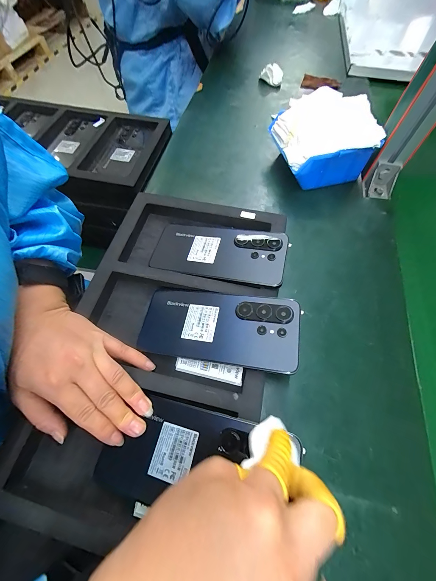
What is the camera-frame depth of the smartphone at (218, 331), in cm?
25.3
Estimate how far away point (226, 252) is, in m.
0.294
